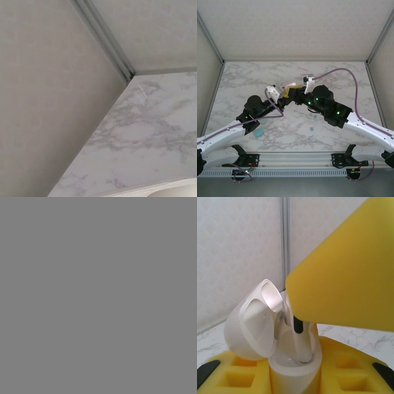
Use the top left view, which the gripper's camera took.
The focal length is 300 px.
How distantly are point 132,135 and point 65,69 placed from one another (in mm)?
256

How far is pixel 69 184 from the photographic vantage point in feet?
2.211

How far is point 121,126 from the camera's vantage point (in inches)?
28.70

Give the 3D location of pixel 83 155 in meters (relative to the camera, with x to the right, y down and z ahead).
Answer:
(-0.037, 0.139, 0.726)

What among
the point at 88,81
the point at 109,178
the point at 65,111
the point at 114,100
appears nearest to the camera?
the point at 109,178

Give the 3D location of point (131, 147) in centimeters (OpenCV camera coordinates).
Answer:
(7.0, 10.6, 65.3)

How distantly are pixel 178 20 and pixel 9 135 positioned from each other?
46.2cm

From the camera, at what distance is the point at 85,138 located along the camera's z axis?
0.847 meters

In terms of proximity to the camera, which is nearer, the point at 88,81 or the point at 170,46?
the point at 170,46

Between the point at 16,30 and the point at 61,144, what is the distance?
30.3 cm

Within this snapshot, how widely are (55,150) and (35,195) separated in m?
0.124

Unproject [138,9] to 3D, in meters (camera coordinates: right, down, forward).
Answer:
(0.093, -0.208, 0.748)

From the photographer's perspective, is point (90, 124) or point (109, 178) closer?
point (109, 178)

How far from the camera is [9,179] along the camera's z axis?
2.260ft

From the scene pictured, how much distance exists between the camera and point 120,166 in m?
0.624

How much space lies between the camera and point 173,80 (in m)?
0.752

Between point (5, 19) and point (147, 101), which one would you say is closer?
point (5, 19)

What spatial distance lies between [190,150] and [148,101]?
8.37 inches

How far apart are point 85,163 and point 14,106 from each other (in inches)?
8.36

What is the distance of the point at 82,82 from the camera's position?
0.839 metres

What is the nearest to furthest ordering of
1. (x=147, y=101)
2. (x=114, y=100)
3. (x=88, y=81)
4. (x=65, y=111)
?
(x=147, y=101), (x=65, y=111), (x=88, y=81), (x=114, y=100)

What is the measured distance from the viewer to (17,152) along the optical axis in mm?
704

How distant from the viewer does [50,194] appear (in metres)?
0.682
